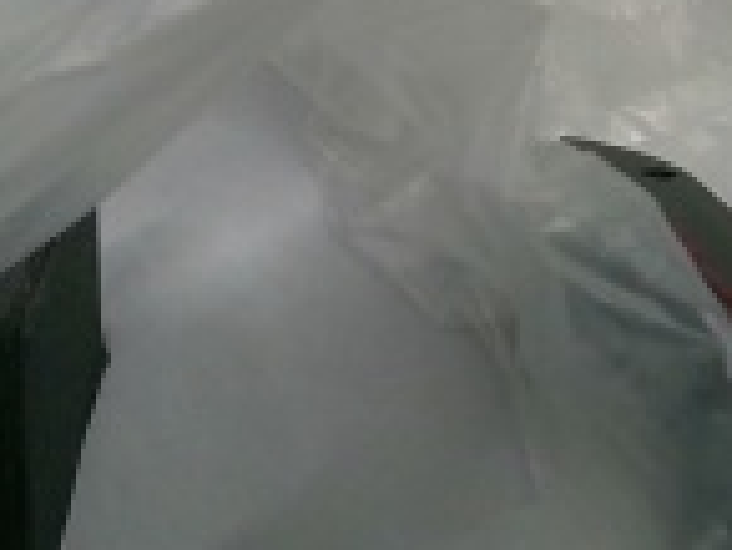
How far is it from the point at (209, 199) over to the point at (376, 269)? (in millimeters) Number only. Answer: 19
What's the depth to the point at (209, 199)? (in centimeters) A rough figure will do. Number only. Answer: 11
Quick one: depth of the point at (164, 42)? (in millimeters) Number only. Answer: 112
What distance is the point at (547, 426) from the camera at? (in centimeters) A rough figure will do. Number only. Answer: 10
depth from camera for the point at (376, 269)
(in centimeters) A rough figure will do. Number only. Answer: 11
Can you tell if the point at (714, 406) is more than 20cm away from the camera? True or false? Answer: false
